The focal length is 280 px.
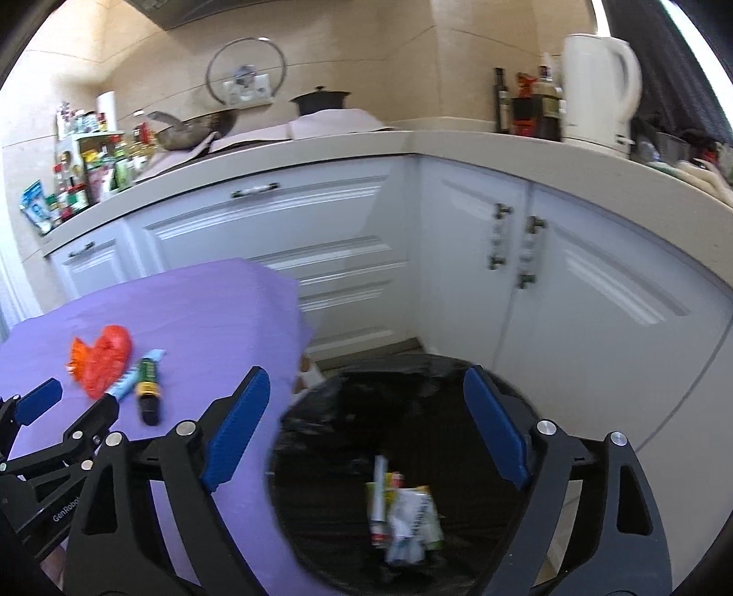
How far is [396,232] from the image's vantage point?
2.548 ft

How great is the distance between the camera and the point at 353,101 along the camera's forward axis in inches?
39.55

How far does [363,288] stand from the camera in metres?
0.850

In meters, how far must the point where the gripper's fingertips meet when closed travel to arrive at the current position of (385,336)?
0.859

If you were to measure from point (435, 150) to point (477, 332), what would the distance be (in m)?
0.413

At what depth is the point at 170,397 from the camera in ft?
0.629

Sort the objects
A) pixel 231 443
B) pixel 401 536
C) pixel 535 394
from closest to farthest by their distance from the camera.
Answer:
1. pixel 231 443
2. pixel 401 536
3. pixel 535 394

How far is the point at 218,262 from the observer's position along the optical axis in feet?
1.390

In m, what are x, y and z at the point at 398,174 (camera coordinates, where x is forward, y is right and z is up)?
(0.686, 0.080, 0.317)

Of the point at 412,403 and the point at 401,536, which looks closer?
the point at 401,536

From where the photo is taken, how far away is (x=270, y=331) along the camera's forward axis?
0.312 meters

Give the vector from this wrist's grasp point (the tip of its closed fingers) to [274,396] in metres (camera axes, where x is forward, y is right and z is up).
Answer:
(0.129, -0.093, -0.063)

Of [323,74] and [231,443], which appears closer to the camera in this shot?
[231,443]

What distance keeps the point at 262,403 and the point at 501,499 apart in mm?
274

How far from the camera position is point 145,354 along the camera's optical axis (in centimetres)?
23.8

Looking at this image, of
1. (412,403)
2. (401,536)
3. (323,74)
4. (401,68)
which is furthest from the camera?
(323,74)

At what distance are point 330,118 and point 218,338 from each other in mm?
715

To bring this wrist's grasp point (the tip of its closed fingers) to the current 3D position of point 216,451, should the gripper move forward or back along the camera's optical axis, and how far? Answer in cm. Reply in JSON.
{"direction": "back", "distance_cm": 6.7}

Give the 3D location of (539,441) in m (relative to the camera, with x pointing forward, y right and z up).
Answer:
(0.063, 0.050, -0.042)

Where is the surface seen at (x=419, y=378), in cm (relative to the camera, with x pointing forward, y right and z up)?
(30.8, 5.9, -9.3)

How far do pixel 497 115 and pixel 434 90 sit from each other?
0.685 feet

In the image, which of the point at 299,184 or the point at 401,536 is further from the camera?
the point at 299,184

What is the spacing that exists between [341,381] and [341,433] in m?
0.066

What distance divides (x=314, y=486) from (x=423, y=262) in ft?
2.178

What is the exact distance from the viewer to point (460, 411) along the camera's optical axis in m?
0.302

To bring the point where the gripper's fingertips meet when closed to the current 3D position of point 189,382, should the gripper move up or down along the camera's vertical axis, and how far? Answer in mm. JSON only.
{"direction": "down", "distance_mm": 40}

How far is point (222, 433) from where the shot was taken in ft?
0.220
